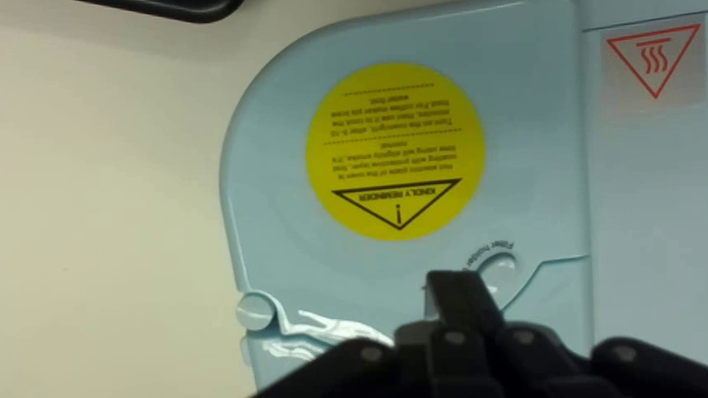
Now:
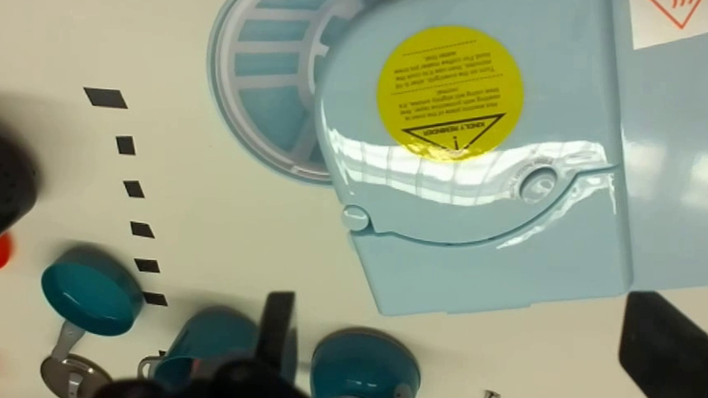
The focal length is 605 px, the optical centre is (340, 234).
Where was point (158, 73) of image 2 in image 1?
[17, 174]
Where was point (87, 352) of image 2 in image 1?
out of view
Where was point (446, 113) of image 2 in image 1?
[389, 173]
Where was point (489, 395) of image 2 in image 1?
out of view
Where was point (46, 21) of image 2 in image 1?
out of view
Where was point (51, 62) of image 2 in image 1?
out of view
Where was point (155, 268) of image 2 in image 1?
out of view
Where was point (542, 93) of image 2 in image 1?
[506, 157]
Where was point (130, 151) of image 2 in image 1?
out of view
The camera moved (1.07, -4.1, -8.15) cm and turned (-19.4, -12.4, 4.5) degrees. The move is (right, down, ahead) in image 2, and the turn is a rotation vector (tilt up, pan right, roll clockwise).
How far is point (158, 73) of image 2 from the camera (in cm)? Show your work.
Match in image 1: (17, 174)
Lens distortion: small
Corrected for the turn = (17, 174) rotated by (19.4, 12.4, -4.5) degrees = (140, -12)
Parallax in y = -12 - 73 = -85 px
Pixels from centre = -12 - 234 = -246 px
Depth = (focal length · move down - pixels from centre · move ahead) / parallax = (605 · (-4.1) - (-246) · (-8.15)) / (-85) = (-2480.5 - 2004.9) / (-85) = -4485.4 / (-85) = 52.8 cm
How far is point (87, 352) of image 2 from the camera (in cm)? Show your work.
Match in image 1: out of view, so can't triangulate
Depth by eye ≈ 80.1 cm
